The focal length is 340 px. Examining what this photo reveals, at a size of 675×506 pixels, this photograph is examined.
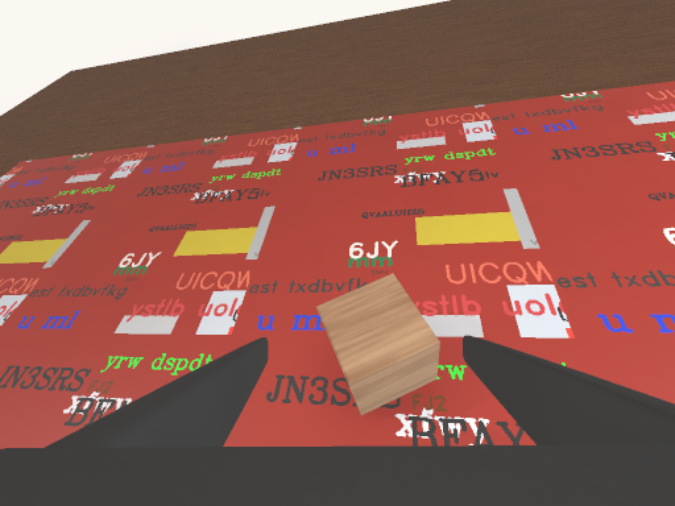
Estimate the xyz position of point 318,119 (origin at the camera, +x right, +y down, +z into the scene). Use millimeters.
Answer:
(-135, -944, 2371)

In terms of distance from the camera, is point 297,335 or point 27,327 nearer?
point 297,335

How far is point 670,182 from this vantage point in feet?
1.014

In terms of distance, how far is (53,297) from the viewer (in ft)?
1.177

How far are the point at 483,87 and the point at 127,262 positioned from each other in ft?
8.157

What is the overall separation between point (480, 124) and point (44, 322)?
538 mm

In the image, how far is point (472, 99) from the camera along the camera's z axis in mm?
2163

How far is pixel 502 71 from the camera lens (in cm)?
234.1

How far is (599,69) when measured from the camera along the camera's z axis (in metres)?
2.127

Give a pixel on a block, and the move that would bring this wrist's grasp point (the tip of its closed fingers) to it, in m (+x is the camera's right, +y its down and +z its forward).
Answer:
(380, 341), offset (0.012, 0.006, 0.033)

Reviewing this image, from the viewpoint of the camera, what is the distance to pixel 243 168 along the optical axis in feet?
1.524

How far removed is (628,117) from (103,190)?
0.688 metres

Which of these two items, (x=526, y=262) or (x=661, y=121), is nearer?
(x=526, y=262)

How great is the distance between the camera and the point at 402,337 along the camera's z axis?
0.195 metres

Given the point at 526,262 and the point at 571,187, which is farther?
the point at 571,187

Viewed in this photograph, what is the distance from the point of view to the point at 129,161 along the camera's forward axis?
54.3 cm

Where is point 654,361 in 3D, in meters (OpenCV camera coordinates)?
(0.202, 0.069, 0.214)

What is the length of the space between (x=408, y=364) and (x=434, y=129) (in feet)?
1.133
